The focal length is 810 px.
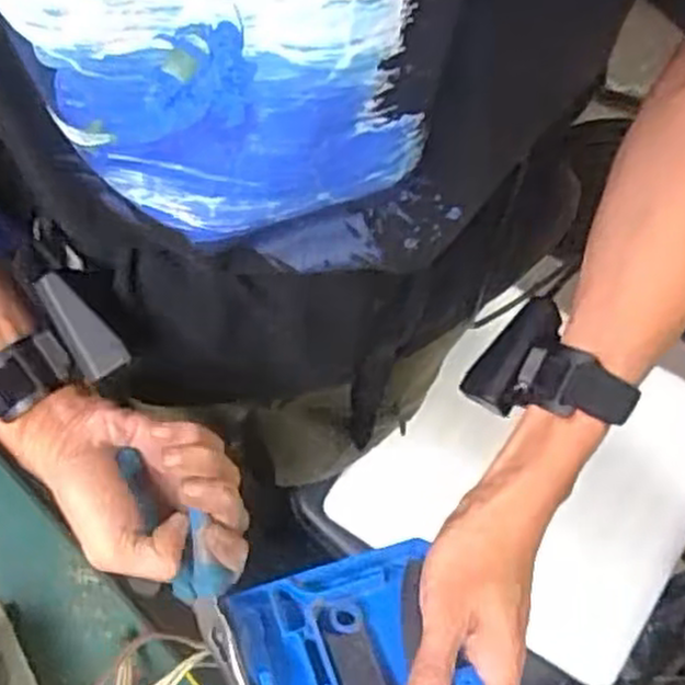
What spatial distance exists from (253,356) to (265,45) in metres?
0.240

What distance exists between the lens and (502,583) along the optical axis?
1.408 ft

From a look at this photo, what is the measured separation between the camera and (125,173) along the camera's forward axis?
1.199ft

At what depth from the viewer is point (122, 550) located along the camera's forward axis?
41.2cm

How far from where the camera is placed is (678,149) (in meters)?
0.416

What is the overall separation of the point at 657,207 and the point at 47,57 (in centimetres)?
28.9

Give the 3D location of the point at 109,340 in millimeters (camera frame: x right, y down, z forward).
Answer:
(-131, -1, 444)

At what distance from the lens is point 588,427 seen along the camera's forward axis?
0.442 metres

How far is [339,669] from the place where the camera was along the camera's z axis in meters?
0.433

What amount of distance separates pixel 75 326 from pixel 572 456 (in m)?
0.280

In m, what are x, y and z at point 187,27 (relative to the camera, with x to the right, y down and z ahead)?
(-0.055, -0.109, 0.292)

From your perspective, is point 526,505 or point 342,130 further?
point 526,505

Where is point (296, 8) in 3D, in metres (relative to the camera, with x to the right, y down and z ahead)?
(-0.016, -0.106, 0.273)

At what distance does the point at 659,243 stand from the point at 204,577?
0.285m

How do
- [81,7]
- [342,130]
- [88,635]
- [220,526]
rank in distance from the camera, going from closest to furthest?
[81,7] < [342,130] < [220,526] < [88,635]

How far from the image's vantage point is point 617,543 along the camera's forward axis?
976 mm

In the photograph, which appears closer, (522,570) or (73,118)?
(73,118)

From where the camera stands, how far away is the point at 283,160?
1.092ft

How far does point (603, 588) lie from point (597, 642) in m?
0.063

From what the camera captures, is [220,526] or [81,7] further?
[220,526]

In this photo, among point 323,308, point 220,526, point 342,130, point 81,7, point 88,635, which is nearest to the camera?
point 81,7

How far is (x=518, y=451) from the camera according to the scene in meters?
0.453

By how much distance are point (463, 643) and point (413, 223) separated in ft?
0.722
